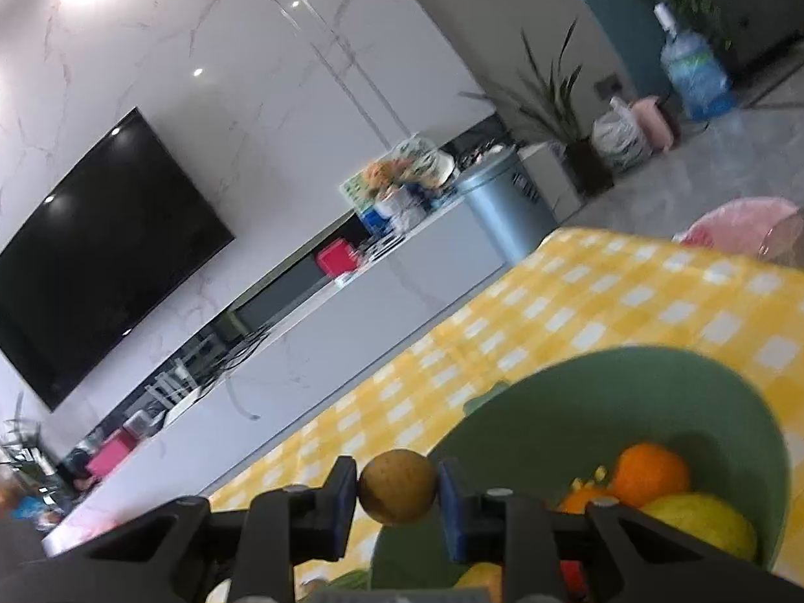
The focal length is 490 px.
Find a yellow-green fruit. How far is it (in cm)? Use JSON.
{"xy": [400, 480], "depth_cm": 12.8}
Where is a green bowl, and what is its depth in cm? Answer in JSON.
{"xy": [547, 431], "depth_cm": 27.6}
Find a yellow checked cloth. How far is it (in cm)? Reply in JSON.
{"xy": [630, 284], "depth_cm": 41.2}
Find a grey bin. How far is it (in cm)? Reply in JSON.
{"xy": [497, 188], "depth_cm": 150.6}
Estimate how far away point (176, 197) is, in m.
1.679
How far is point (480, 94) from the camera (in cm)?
185.9
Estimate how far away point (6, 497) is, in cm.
183.7
